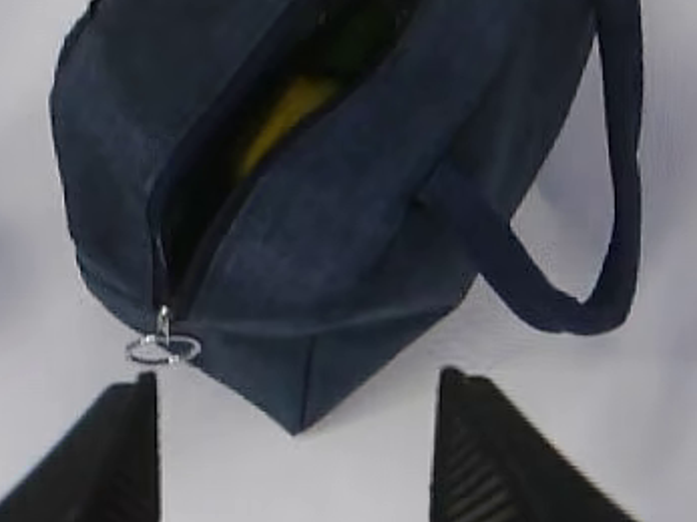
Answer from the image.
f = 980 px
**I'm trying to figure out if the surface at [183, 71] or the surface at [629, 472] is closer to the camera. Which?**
the surface at [183, 71]

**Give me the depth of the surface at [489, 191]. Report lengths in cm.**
34 cm

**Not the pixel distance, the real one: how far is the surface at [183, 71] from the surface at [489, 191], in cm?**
11 cm

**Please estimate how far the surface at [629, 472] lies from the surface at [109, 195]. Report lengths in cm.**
28 cm

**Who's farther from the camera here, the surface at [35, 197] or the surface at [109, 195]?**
the surface at [35, 197]

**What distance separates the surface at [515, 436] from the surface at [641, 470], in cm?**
38 cm

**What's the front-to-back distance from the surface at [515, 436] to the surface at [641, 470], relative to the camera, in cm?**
35 cm

